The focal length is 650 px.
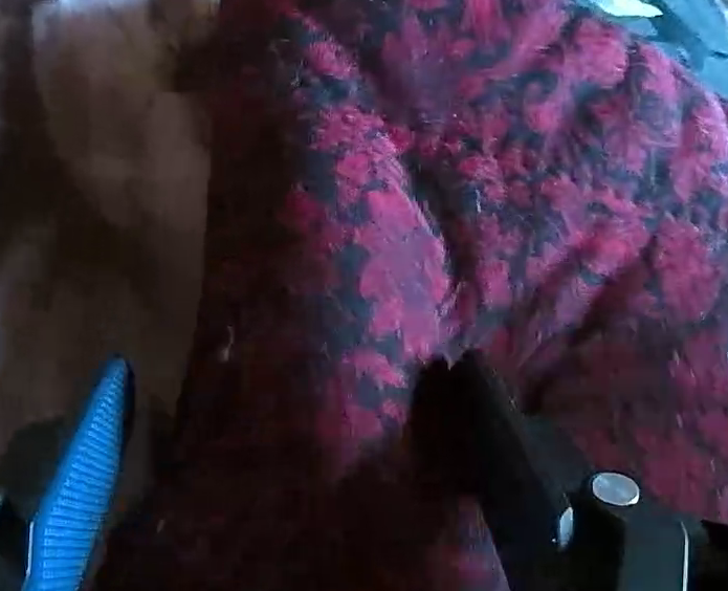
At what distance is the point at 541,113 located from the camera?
13.1 centimetres

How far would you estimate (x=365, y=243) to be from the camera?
10.7 cm

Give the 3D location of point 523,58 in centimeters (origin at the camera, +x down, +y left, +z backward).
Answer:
(-5.1, -3.6, -13.2)

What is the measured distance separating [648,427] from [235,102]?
10.6 cm

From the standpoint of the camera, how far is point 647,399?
125 mm

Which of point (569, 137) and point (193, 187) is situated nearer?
point (569, 137)

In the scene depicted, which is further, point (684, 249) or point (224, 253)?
point (684, 249)

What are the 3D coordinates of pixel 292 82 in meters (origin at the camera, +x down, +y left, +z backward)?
(-0.040, 0.013, -0.116)

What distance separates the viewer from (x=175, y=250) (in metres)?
0.157

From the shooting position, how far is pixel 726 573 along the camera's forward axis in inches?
2.86

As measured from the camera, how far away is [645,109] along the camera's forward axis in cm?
14.3

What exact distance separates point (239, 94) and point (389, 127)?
3.0cm

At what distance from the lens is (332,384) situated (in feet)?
0.334

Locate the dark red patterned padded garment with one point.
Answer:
(554, 176)

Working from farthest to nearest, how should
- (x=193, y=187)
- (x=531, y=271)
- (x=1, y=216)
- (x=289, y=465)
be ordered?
(x=193, y=187), (x=1, y=216), (x=531, y=271), (x=289, y=465)

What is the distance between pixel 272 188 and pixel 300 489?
0.051 metres

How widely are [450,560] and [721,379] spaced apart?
0.071m

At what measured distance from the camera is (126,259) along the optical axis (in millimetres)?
151
